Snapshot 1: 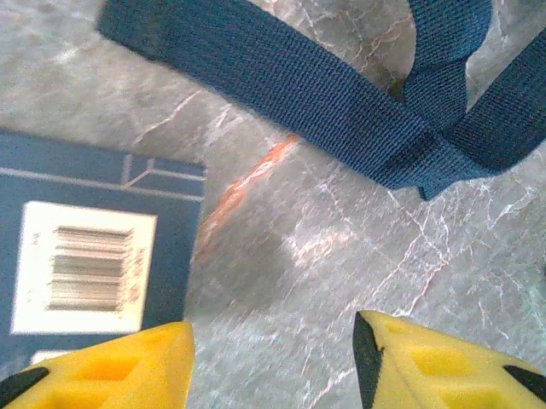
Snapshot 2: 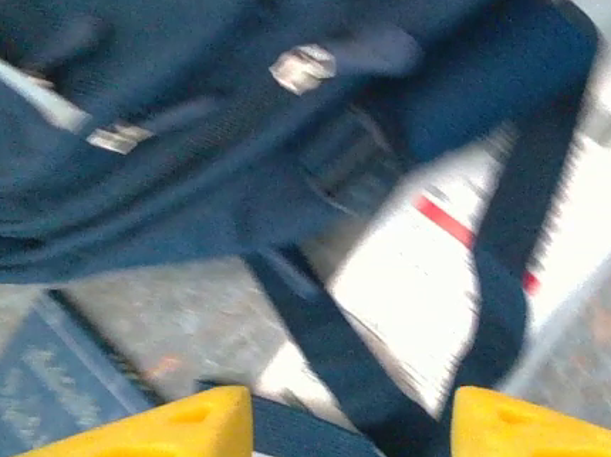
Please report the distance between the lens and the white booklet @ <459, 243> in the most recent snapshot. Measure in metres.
About 0.211 meters.
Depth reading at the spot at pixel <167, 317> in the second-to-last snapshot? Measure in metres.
About 0.095 meters from the camera.
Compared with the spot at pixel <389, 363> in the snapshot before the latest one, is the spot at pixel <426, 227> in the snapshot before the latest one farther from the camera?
yes
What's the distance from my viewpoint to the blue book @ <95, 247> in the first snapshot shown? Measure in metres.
Roughly 0.085 meters from the viewpoint.
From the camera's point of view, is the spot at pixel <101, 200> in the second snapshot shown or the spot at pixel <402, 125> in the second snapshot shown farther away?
The spot at pixel <101, 200> in the second snapshot shown, by depth.
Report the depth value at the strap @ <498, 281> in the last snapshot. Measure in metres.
0.196 meters.
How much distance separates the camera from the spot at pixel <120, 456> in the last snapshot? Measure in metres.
I'd say 0.074 meters.
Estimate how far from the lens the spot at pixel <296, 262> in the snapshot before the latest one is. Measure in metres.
Looks like 0.114 meters.
